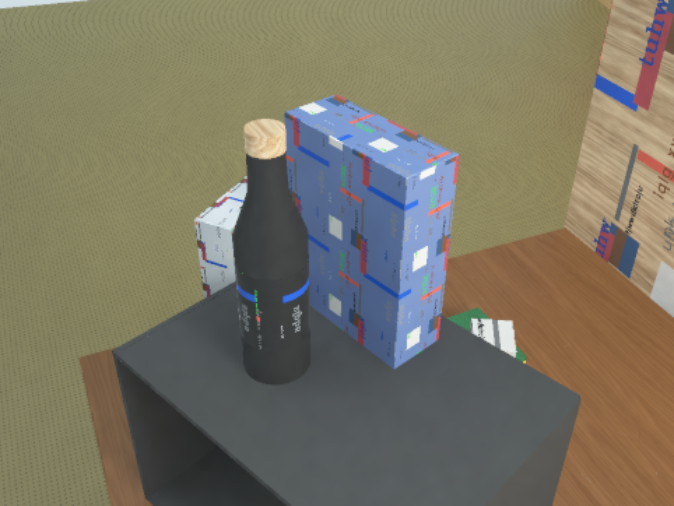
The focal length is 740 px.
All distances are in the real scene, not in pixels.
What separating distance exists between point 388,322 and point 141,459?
311 mm

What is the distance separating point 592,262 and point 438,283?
597 millimetres

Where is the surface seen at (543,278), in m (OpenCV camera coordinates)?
(0.315, 0.040, 1.120)

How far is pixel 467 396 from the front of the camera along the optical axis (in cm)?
63.9

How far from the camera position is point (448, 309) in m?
1.061

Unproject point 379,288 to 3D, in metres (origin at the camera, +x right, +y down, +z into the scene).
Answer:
(0.037, 0.030, 0.633)

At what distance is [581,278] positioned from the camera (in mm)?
1120

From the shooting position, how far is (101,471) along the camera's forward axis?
6.120 ft

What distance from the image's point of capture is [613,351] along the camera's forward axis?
99.0 centimetres

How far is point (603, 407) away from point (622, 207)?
0.341 meters

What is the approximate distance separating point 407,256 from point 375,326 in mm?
92

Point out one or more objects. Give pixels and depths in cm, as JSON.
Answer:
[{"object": "box", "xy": [372, 222], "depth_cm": 60.4}, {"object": "bottle", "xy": [271, 263], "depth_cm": 57.4}]

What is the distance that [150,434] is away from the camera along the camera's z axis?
0.763 meters

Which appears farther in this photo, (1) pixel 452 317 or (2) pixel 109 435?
(1) pixel 452 317

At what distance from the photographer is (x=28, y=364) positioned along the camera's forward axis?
7.110 feet

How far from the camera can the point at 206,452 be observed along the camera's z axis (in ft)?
2.775
